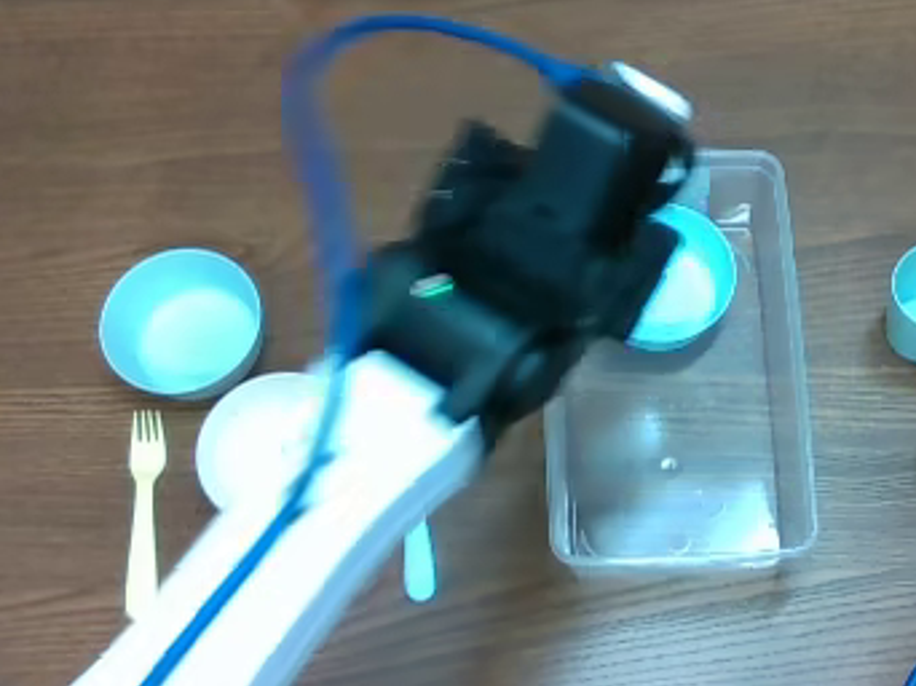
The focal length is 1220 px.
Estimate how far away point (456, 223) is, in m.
0.629
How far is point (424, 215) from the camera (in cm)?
65.5
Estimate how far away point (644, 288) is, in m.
0.667
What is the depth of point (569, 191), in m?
0.499
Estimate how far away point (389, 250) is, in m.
0.490
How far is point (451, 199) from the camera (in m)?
0.645
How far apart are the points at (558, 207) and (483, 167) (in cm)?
13.0
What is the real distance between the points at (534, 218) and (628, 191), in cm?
4.2
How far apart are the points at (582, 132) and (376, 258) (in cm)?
9.7
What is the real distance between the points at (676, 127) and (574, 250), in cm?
7.3
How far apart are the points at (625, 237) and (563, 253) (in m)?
0.037
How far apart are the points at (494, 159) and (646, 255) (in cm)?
9.2
